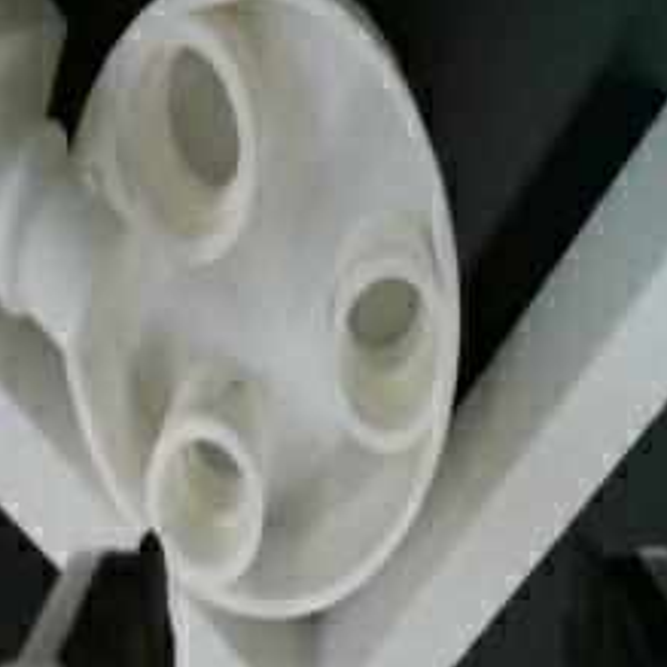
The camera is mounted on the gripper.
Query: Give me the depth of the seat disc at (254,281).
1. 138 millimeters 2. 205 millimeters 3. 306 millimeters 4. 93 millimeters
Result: 1
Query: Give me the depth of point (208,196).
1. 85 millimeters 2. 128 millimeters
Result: 2
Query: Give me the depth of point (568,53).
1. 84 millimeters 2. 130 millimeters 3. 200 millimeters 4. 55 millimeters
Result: 2
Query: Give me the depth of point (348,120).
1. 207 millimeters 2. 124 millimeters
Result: 2
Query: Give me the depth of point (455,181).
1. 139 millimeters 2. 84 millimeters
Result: 1
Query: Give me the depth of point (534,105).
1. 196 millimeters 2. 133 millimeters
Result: 2
